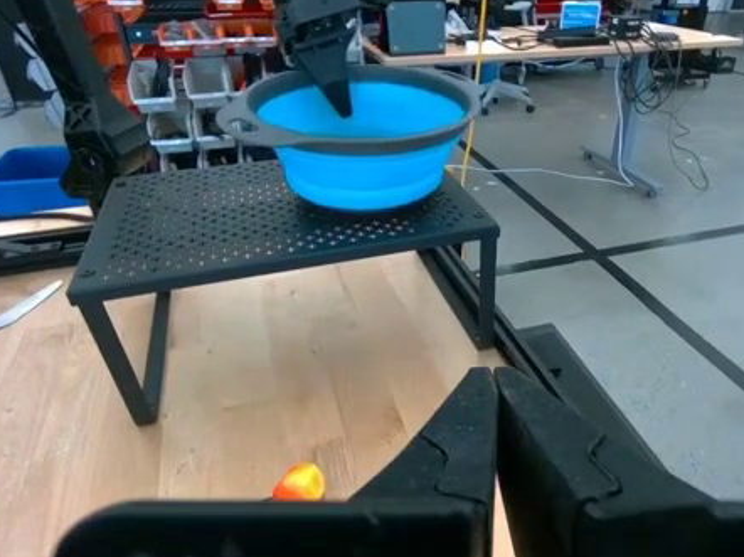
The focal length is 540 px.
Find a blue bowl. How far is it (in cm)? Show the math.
Position in the image: (364, 160)
Edges: (218, 124), (451, 147)
Size in pixels = √((451 - 218)² + (147 - 124)²) = 234 px
Real size ≈ 18.5 cm
Depth = focal length · real size / size in pixels = 540 · 18.5 / 234 = 42.7 cm
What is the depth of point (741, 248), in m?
2.535
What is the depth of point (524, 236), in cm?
261.2
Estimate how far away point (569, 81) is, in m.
5.242
